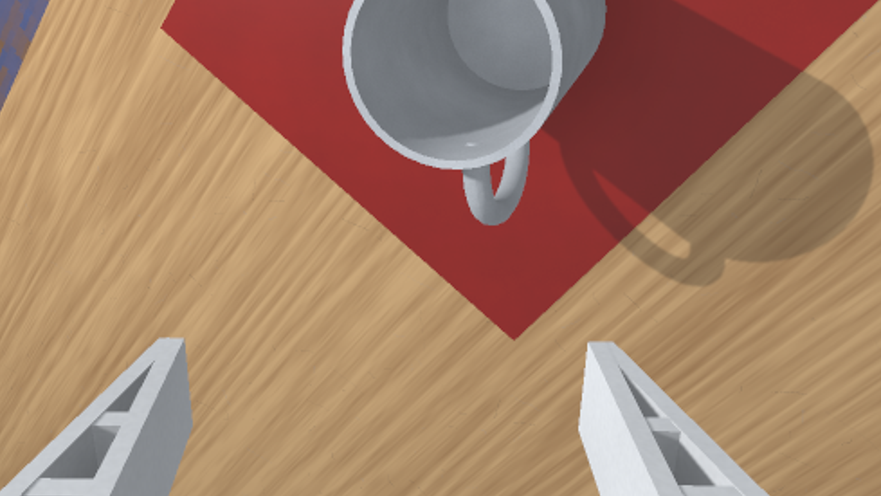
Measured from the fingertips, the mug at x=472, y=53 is 26.9 cm away.
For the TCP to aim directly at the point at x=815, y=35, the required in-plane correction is 17.1 cm right and 0.9 cm up.
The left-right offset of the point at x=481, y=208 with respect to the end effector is 3.4 cm right.
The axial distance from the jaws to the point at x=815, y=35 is 21.9 cm.
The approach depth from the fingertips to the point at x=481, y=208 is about 16.7 cm.
